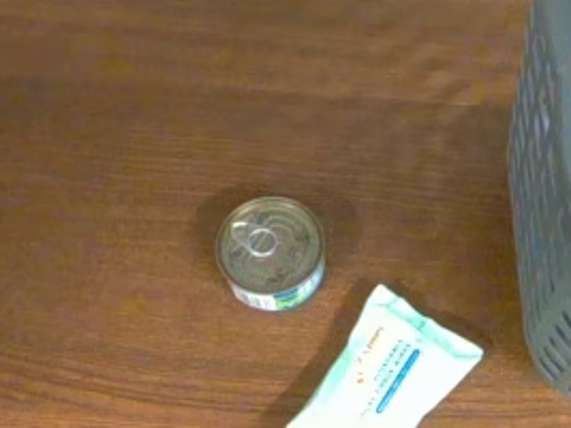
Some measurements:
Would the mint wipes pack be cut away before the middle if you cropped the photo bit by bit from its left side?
no
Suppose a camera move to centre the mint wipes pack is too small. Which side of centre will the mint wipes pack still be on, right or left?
right
